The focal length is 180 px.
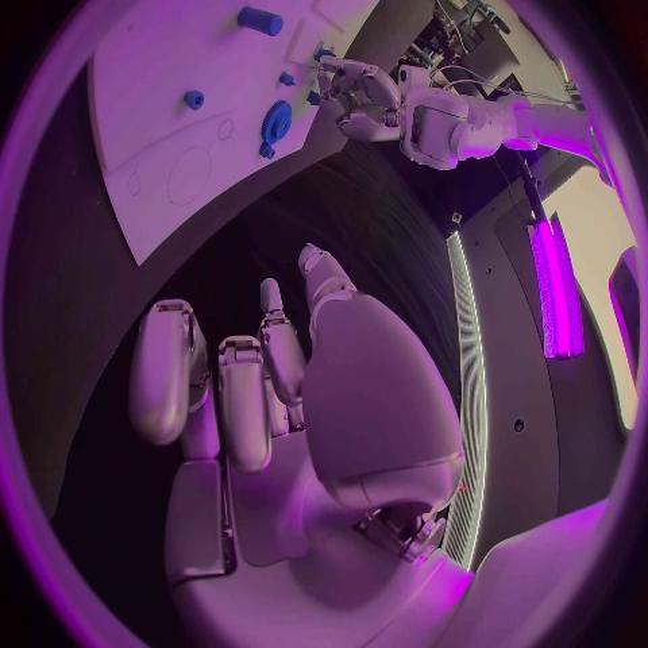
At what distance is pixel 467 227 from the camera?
204.1 centimetres

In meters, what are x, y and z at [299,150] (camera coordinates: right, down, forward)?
(-0.047, -0.334, 0.359)

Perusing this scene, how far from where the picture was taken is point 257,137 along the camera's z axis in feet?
0.678

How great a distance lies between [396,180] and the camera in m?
1.980

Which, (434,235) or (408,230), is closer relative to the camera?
(408,230)

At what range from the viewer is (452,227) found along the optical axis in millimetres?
2236

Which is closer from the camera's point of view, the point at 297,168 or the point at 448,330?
the point at 297,168

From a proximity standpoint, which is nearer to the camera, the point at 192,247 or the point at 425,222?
the point at 192,247

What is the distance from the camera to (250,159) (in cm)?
23.4

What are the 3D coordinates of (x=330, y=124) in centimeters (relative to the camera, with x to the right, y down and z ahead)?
(3.2, -44.0, 38.5)

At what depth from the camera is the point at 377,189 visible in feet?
4.856

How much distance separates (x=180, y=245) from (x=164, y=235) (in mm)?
46

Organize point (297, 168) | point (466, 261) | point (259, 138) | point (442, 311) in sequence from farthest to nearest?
point (466, 261), point (442, 311), point (297, 168), point (259, 138)

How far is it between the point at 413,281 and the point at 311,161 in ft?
3.504

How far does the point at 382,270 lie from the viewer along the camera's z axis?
105.4cm

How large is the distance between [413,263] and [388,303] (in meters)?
0.612

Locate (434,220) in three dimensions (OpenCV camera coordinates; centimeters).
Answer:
(177.8, -127.6, 229.6)

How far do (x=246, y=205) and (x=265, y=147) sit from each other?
0.126 m

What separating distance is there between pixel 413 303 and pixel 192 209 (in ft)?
4.114

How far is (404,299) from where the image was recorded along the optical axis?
1084 millimetres

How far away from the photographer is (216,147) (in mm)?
158

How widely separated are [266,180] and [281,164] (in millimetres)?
47

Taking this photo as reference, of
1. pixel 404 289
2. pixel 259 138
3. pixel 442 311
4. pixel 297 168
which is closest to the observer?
pixel 259 138
